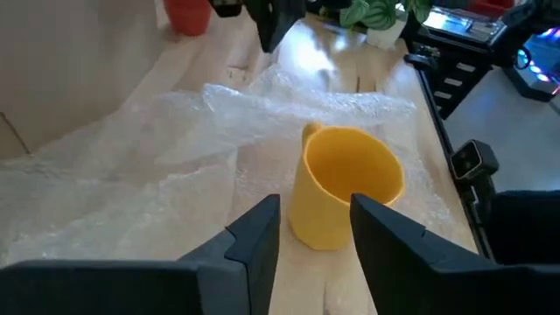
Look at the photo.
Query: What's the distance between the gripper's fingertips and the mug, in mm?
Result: Approximately 199 mm.
